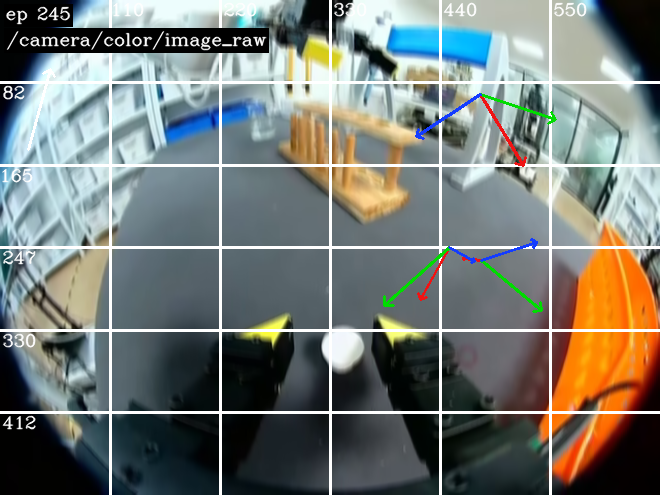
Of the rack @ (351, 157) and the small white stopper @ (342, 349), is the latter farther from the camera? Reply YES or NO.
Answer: NO
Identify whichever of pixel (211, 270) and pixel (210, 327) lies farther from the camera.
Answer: pixel (211, 270)
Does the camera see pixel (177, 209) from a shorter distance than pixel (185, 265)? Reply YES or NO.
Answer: NO
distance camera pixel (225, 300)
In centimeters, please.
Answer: 14.4 cm
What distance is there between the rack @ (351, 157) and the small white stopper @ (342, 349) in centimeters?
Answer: 17.7 cm
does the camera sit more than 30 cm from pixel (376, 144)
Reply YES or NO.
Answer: YES
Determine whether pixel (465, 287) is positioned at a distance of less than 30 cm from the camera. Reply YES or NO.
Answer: YES
